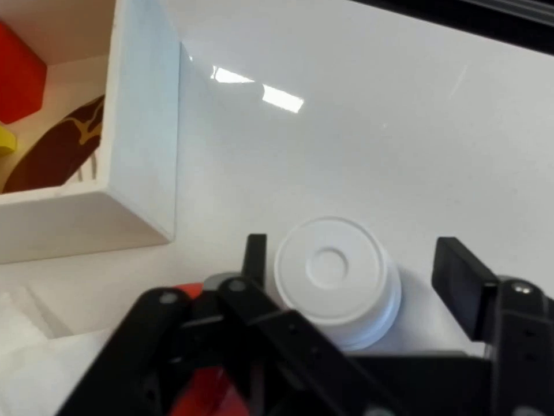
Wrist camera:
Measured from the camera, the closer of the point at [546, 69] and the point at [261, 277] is the point at [261, 277].
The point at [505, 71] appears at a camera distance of 21.3 cm.
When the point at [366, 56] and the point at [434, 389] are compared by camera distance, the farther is the point at [366, 56].
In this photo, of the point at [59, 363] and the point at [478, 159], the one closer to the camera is the point at [59, 363].
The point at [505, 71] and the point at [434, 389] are 18.4 cm apart.
